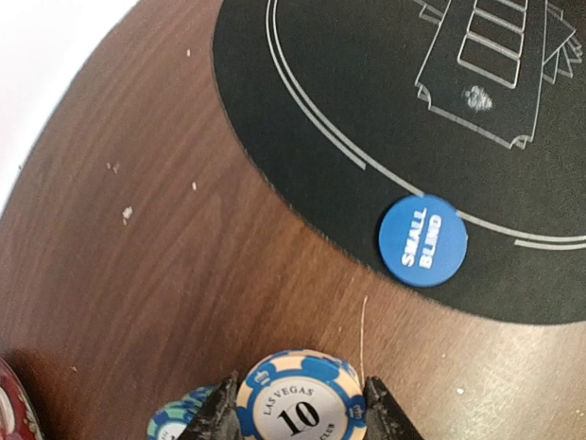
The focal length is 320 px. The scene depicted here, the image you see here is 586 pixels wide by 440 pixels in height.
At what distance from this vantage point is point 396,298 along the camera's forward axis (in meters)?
0.160

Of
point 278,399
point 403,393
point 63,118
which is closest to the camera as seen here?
point 278,399

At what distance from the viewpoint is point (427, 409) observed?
14.1cm

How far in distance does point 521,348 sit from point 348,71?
203 millimetres

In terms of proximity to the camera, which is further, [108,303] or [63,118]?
[63,118]

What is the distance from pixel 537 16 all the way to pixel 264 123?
10.27 inches

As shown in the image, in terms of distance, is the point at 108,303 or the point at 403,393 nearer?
the point at 403,393

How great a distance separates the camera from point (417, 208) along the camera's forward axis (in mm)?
163

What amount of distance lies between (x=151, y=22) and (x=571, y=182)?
1.236 ft

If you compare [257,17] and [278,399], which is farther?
[257,17]

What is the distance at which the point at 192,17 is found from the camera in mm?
242

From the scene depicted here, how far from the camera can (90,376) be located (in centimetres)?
17.9

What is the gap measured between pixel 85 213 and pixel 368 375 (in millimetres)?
226

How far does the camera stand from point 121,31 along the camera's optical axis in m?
0.261

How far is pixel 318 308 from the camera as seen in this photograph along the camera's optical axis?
16.6cm

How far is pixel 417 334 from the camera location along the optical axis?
0.502 ft

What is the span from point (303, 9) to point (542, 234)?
0.234 meters

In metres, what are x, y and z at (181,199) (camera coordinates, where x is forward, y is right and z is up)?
(0.196, -0.071, 0.014)

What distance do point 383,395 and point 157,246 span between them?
0.164 metres

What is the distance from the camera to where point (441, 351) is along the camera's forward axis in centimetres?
14.8

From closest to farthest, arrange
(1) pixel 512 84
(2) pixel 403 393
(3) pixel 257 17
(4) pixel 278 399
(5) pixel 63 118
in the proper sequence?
(4) pixel 278 399, (2) pixel 403 393, (1) pixel 512 84, (3) pixel 257 17, (5) pixel 63 118

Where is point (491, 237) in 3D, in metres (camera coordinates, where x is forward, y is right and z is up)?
(0.155, 0.112, -0.009)

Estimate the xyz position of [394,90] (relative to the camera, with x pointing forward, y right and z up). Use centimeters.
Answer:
(18.6, 6.5, 8.4)
